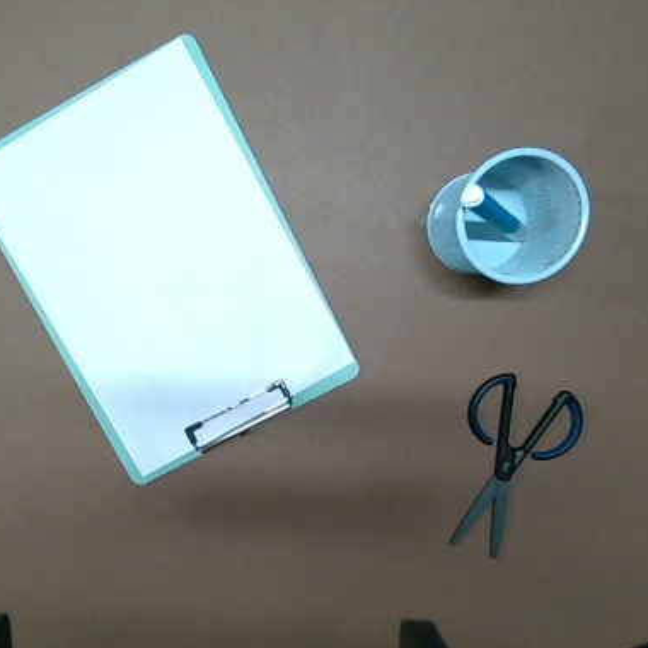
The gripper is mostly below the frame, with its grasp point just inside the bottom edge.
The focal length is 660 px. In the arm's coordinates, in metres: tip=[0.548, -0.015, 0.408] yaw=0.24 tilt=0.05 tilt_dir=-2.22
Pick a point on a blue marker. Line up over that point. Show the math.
Blue marker: at (476, 200)
Where the gripper would land: (254, 396)
Offset right in the image ~ 0.148 m
Offset up in the image ~ 0.145 m
Image right, in the arm's axes = (cos(yaw), sin(yaw)) = (cos(0.24), sin(0.24)) = (0.971, 0.238)
Image up, in the arm's axes = (-sin(yaw), cos(yaw)) = (-0.238, 0.971)
Move = offset right * image right + offset up * image up = 0.148 * (0.971, 0.238) + 0.145 * (-0.238, 0.971) = (0.109, 0.176) m
New position = tip + move = (0.548, -0.015) + (0.109, 0.176) = (0.657, 0.161) m
Length of the move = sqrt(0.109**2 + 0.176**2) = 0.207 m
Already lined up (within 0.02 m)? 0.207 >= 0.02, so no
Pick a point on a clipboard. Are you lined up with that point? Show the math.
Clipboard: at (132, 212)
Where the gripper would land: (254, 396)
Offset right in the image ~ -0.100 m
Offset up in the image ~ 0.155 m
Image right, in the arm's axes = (cos(yaw), sin(yaw)) = (cos(0.24), sin(0.24)) = (0.971, 0.238)
Image up, in the arm's axes = (-sin(yaw), cos(yaw)) = (-0.238, 0.971)
Move = offset right * image right + offset up * image up = -0.100 * (0.971, 0.238) + 0.155 * (-0.238, 0.971) = (-0.134, 0.127) m
New position = tip + move = (0.548, -0.015) + (-0.134, 0.127) = (0.414, 0.112) m
Length of the move = sqrt((-0.134)**2 + 0.127**2) = 0.185 m
Lined up (within 0.02 m)? 0.185 >= 0.02, so no
